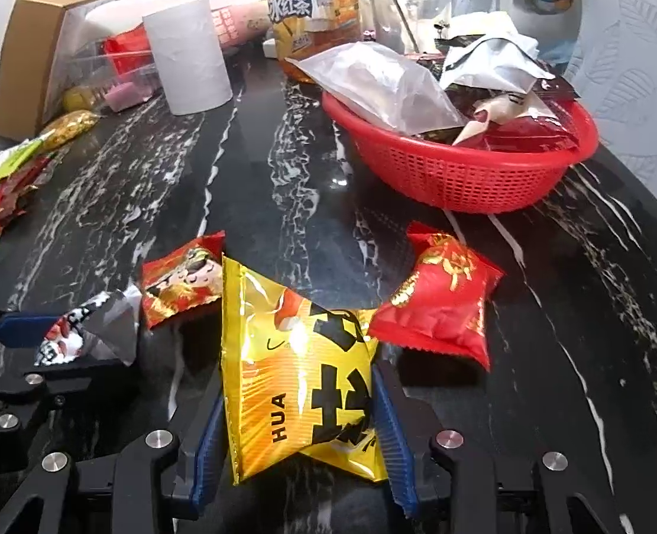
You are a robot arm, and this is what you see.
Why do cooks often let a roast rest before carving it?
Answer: Resting helps the meat hold on to its juices when it is cut.
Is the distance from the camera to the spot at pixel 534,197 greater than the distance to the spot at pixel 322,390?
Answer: yes
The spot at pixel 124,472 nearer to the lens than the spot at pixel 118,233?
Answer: yes
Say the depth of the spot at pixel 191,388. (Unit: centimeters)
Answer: 14.6 cm
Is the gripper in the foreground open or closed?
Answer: The gripper is open, with its jaws apart on either side of a packet.
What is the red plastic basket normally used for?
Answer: Holding or draining food.
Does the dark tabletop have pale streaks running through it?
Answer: Yes, it does.
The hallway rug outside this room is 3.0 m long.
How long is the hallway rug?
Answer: The hallway rug is 3.0 m long.
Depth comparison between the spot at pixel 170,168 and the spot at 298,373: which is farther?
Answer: the spot at pixel 170,168
